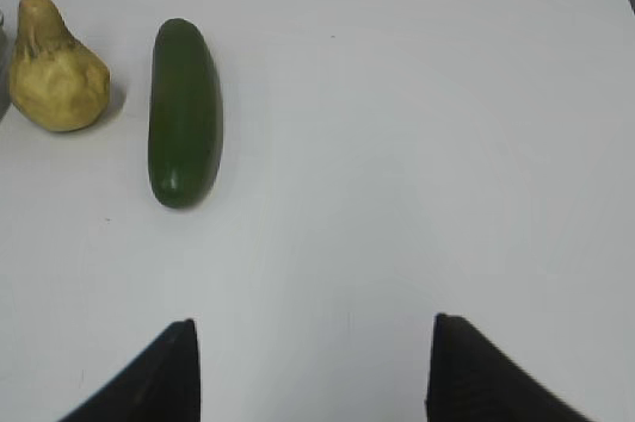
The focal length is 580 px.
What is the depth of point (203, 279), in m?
0.373
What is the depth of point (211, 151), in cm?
41.0
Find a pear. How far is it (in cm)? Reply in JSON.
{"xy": [56, 69], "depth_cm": 39.3}
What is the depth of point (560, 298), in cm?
37.6
